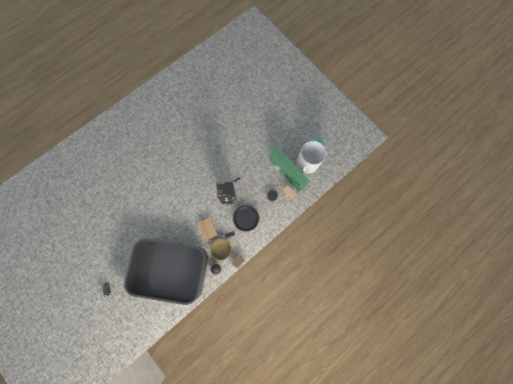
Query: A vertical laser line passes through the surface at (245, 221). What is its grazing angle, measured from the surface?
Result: 90 deg.
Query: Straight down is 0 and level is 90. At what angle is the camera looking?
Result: 12 deg.
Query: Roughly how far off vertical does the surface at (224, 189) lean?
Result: 90 deg.
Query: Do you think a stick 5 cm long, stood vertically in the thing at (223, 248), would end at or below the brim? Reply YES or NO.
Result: NO.
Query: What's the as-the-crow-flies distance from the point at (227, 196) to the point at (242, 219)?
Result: 19 cm.
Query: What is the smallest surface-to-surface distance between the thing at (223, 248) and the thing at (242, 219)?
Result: 6 cm.
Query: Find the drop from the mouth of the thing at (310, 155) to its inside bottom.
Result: 13 cm.
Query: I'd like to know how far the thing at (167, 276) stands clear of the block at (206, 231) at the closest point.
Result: 3 cm.
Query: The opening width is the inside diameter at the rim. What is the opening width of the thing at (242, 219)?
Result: 11 cm.
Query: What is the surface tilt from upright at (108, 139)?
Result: 90 deg.
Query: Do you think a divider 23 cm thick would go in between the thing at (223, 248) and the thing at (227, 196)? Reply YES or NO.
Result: NO.
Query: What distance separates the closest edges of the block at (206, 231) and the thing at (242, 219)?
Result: 8 cm.
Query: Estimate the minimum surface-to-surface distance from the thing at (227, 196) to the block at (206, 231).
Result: 7 cm.
